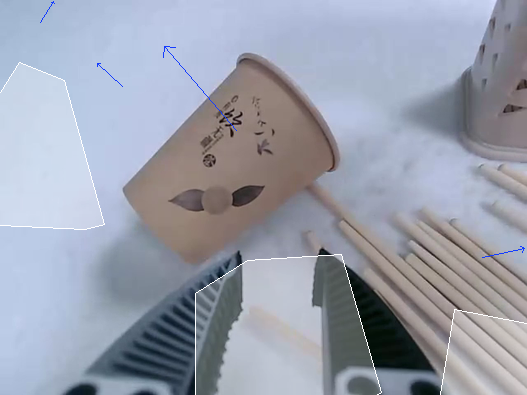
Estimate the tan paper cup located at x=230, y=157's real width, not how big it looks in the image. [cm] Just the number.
5.2

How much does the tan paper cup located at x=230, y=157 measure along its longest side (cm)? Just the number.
7.7

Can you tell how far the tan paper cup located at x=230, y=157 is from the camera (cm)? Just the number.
14.1

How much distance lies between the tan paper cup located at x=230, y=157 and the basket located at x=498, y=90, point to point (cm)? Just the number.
11.3

